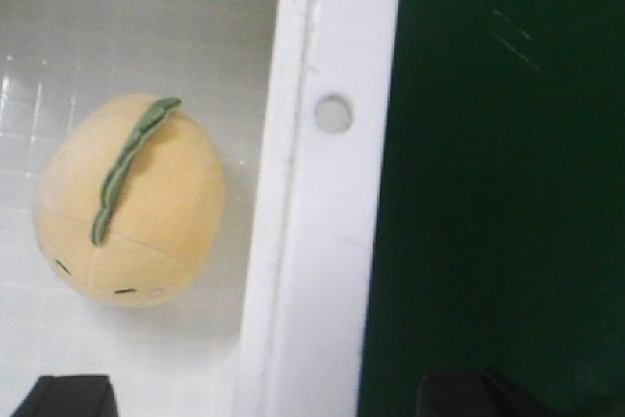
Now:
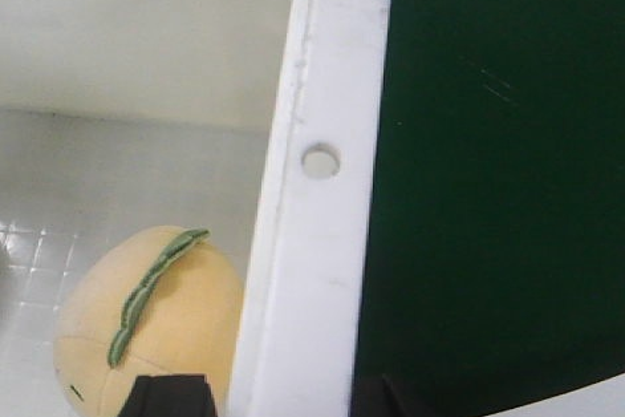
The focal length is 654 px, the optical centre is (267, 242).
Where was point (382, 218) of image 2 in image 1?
hidden
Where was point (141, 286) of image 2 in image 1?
[117, 165]
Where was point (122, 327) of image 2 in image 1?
[103, 207]
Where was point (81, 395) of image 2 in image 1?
[68, 269]
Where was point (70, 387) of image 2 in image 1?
[56, 261]
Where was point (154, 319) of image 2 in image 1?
[136, 194]
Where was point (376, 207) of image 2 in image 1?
hidden
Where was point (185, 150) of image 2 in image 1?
out of view
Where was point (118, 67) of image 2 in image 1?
out of view
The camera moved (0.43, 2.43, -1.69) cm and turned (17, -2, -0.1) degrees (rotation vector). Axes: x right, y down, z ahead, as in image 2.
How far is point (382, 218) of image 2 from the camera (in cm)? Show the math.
Match in image 1: hidden, so can't triangulate
Depth ~ 39.9 cm
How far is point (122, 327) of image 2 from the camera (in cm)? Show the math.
Match in image 1: (103, 207)
Lens distortion: small
Without the rotation = (103, 207) rotated by (-17, 2, 0.1) degrees = (123, 404)
Disparity in y = 404 - 327 = 77 px
Pixels from centre = 404 - 242 = 162 px
Depth = (focal length * move down - pixels from centre * move ahead) / disparity = (654 * 2.43 - 162 * (-1.69)) / 77 = (1589.22 - (-273.78)) / 77 = 1863 / 77 = 24.2 cm
